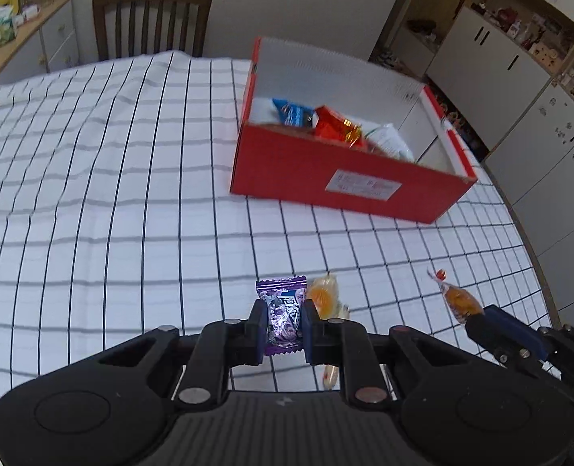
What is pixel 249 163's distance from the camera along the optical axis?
0.290 metres

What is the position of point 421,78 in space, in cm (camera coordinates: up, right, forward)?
(139.3, 122.2, 226.6)

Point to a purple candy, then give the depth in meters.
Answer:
(283, 318), 0.144 meters

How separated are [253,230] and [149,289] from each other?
12.5cm

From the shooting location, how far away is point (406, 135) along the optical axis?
0.462 meters

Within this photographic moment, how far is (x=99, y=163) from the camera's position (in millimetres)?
310

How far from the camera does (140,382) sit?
5.9 centimetres

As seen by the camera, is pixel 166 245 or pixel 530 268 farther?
pixel 530 268

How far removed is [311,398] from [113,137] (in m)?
0.398

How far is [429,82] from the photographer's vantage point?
222.0 cm

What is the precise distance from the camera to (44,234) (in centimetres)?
24.9

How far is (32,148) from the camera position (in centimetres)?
29.5

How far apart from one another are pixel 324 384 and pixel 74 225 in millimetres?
300

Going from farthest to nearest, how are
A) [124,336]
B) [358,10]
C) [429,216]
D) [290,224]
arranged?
1. [358,10]
2. [429,216]
3. [290,224]
4. [124,336]

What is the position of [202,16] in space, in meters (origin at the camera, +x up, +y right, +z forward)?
(0.712, -0.275, 0.772)

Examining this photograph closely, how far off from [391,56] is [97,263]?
118.04 inches

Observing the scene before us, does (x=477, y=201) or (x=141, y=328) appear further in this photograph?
(x=477, y=201)

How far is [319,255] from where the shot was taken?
32.4 centimetres
